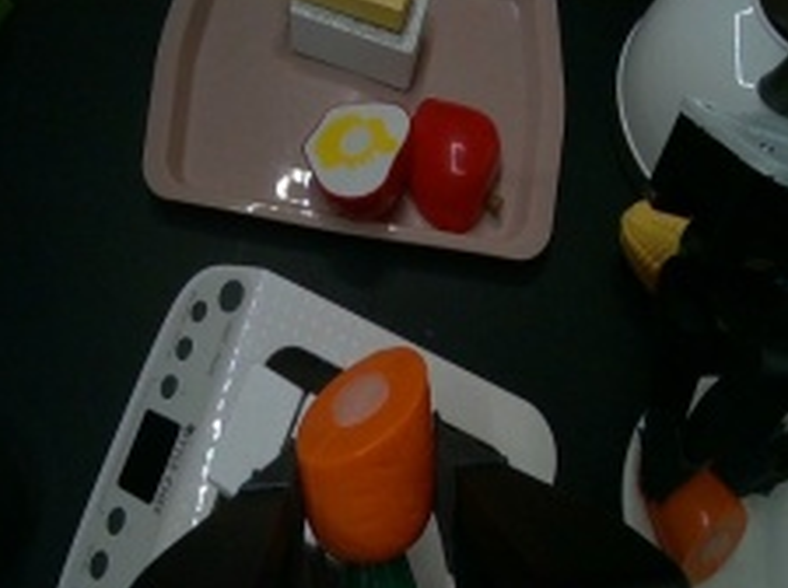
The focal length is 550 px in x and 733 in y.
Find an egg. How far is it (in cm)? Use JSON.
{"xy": [355, 152], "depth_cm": 26.3}
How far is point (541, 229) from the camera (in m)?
0.280
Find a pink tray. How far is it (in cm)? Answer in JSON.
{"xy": [222, 82], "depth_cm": 31.9}
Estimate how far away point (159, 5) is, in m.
0.335
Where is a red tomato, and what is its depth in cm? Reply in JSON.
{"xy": [457, 162], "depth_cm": 27.0}
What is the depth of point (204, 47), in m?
0.326
